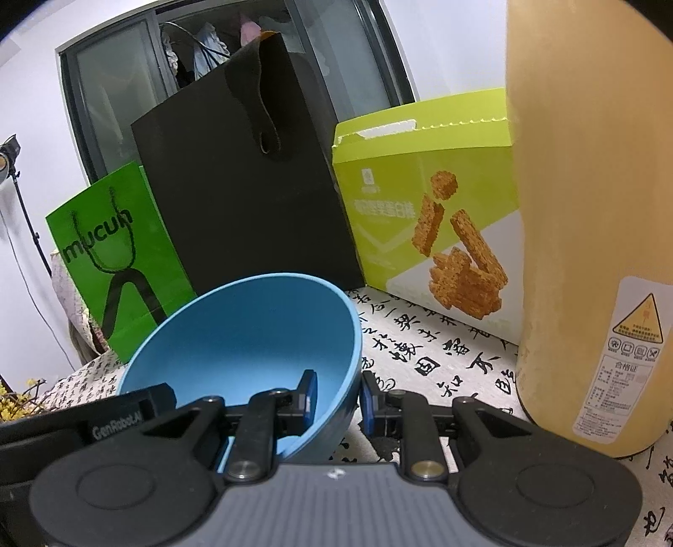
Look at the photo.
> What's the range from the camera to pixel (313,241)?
382 millimeters
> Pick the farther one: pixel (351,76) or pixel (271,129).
pixel (351,76)
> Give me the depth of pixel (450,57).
1836 millimeters
